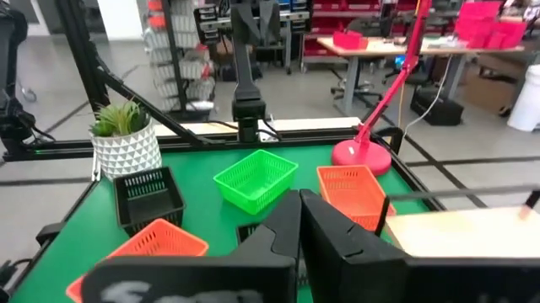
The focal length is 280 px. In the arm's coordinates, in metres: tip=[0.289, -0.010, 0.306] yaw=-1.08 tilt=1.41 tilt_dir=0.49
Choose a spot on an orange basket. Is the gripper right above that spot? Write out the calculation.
Orange basket: pixel (162, 239)
Going straight down, the gripper lands: below the image
Error right in the image ≈ -0.195 m
Error up in the image ≈ 0.234 m
Image right, in the arm's axes = (cos(yaw), sin(yaw)) = (cos(-1.08), sin(-1.08)) = (0.471, -0.882)
Image up, in the arm's axes = (-sin(yaw), cos(yaw)) = (0.882, 0.471)
Move = error right * image right + error up * image up = -0.195 * (0.471, -0.882) + 0.234 * (0.882, 0.471) = (0.115, 0.282) m
Goal = tip + move = (0.289, -0.010) + (0.115, 0.282) = (0.404, 0.272) m
Length of the move = sqrt(0.115^2 + 0.282^2) = 0.305 m
Lined up (within 0.02 m)? 0.305 >= 0.02, so no
